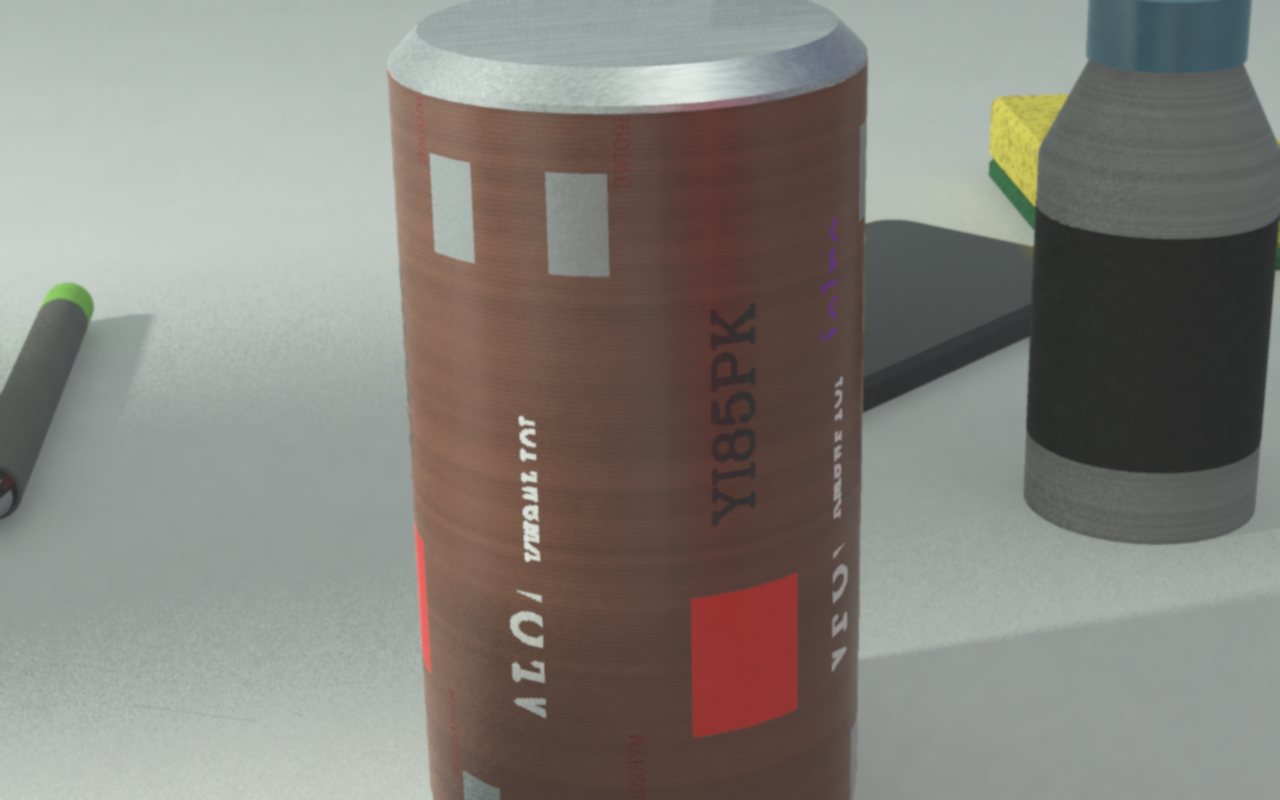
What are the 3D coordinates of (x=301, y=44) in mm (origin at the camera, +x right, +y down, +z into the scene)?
(-136, -143, 907)

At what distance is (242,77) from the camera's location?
2.793ft

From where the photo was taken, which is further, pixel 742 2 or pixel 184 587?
pixel 184 587

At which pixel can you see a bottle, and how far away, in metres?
[1153,280], 0.419 metres

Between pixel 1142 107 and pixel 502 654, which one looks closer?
pixel 502 654

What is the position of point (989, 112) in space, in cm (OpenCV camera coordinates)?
(12.0, -9.9, 77.5)

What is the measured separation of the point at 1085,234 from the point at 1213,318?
29 mm

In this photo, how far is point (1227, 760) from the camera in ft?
1.182

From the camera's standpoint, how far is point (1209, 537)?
440mm

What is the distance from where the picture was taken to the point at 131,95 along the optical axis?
0.826 meters

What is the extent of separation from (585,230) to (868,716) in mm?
125

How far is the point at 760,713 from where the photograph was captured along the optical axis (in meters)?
0.316

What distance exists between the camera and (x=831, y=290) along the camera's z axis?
303mm

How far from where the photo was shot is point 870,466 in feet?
1.570

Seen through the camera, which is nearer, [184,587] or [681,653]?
[681,653]

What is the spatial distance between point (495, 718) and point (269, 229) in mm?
362

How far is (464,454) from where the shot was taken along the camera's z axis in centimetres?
30.7

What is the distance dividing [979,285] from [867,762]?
0.228 meters
